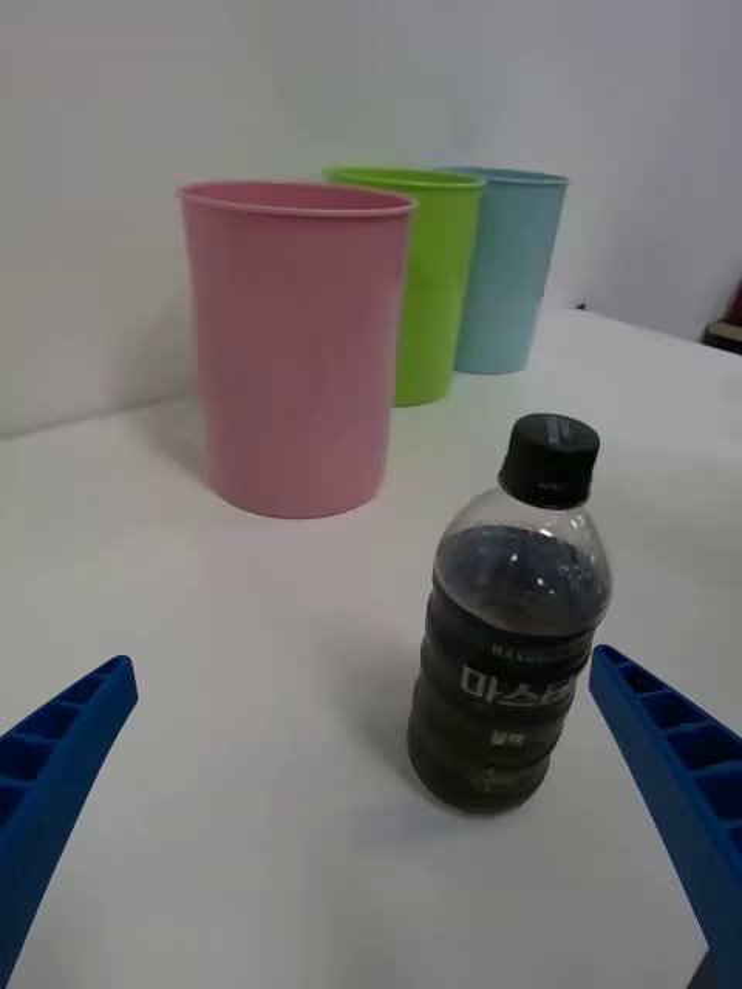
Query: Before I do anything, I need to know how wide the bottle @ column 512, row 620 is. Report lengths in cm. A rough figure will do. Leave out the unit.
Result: 6
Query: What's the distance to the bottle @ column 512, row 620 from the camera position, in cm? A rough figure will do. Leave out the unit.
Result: 22
